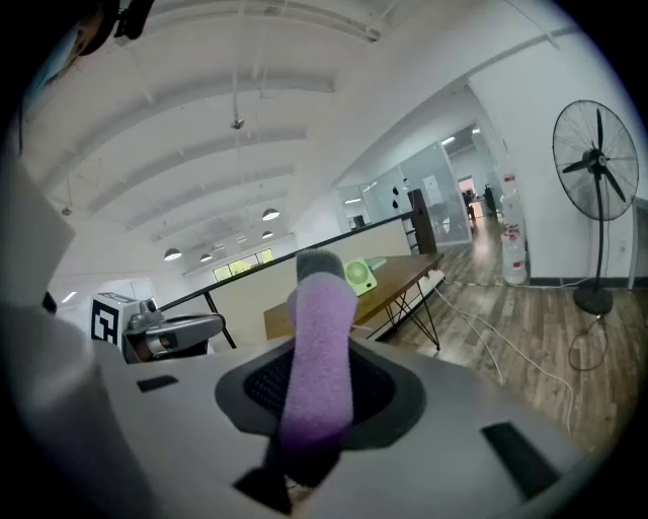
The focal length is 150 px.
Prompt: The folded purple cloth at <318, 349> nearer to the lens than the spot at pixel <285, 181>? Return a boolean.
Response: true

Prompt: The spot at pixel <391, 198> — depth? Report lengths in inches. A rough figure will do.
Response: 159 inches from the camera.

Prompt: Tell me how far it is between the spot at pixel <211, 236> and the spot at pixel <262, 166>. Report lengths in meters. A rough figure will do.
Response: The distance is about 3.20 meters.

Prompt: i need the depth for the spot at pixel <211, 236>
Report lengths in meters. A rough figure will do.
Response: 4.74 meters.

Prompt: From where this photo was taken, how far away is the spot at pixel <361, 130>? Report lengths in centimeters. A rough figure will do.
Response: Looks like 194 centimeters.

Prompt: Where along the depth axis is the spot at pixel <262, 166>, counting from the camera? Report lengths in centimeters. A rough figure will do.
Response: Around 358 centimeters.

